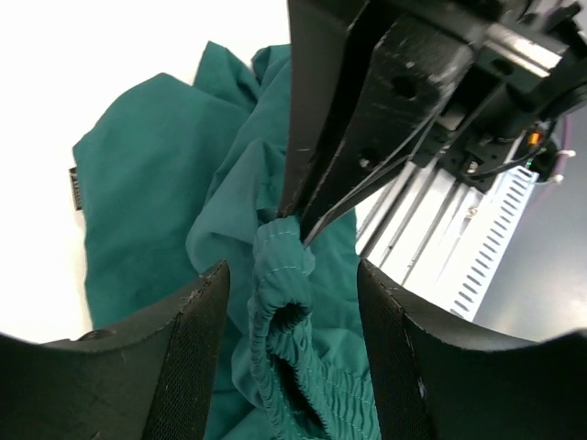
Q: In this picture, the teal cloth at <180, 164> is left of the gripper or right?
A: It's left for the teal cloth at <180, 164>.
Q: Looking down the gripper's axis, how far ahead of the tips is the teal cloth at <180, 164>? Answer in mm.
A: 180 mm forward.
